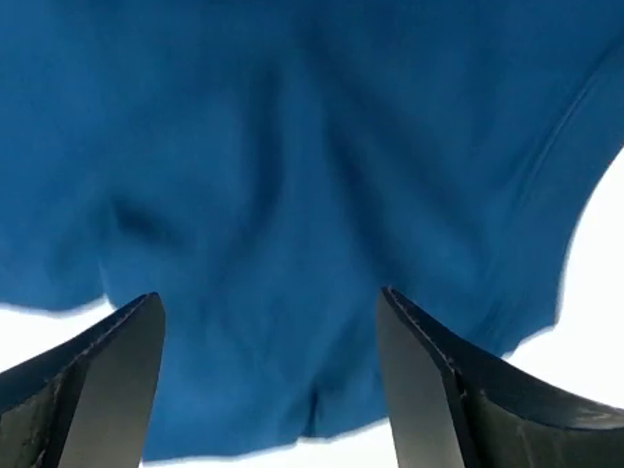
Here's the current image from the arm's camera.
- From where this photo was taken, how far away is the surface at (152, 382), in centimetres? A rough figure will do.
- about 13 cm
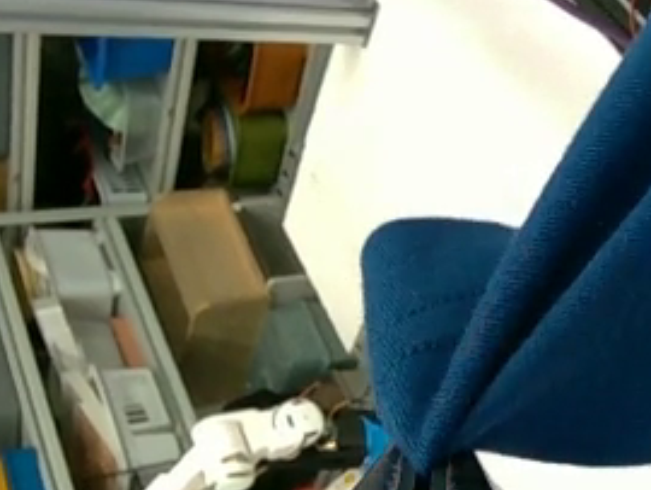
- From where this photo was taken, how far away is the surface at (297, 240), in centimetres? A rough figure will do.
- about 110 cm
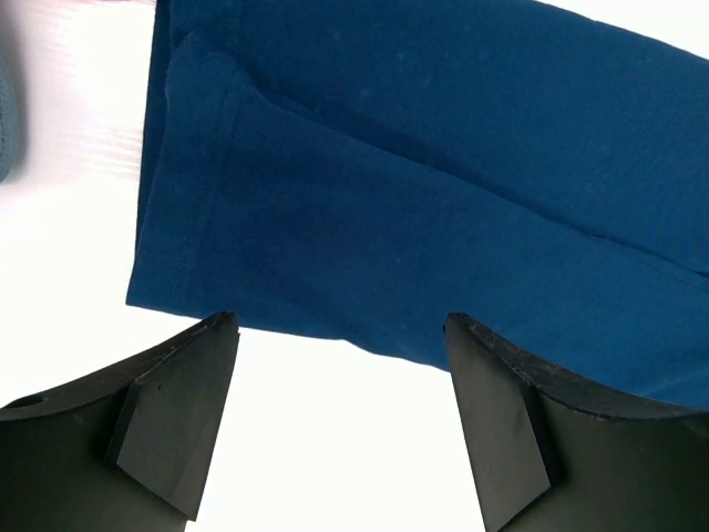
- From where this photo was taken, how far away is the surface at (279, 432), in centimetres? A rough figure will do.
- about 26 cm
